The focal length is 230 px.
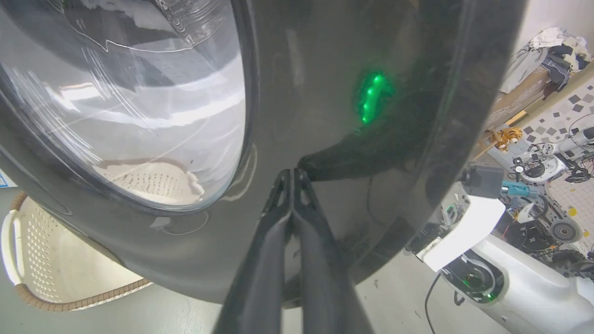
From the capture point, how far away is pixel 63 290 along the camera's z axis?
15.54 inches

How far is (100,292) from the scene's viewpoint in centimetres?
42.6

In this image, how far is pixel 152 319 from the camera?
0.45m

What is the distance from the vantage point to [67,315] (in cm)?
38.0

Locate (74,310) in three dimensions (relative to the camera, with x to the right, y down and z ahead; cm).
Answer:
(-41.6, 26.7, 38.8)

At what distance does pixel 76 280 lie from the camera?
1.362ft

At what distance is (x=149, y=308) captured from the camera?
18.27 inches

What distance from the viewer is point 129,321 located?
428mm

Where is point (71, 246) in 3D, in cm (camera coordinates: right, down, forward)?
(-46.6, 16.3, 44.4)

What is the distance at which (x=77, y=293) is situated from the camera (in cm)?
40.4

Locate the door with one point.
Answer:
(326,115)
